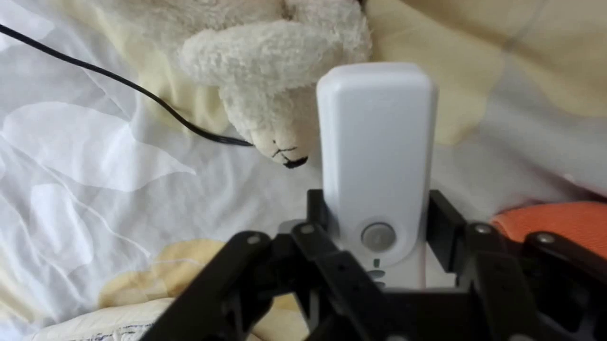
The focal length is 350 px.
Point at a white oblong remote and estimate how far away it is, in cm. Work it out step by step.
Position in the image: (377, 142)
Opposite edges: (322, 171), (430, 177)
Apparent size = √((430 - 322)² + (177 - 171)²) = 108 px
Real size ≈ 4.2 cm
Distance from the camera = focal length × real size / apparent size = 350 × 4.2 / 108 = 13.6 cm
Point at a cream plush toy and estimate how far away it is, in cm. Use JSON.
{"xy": [271, 62], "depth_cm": 15.3}
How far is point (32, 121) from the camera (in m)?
0.328
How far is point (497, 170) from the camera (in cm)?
22.2
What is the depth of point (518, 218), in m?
0.223
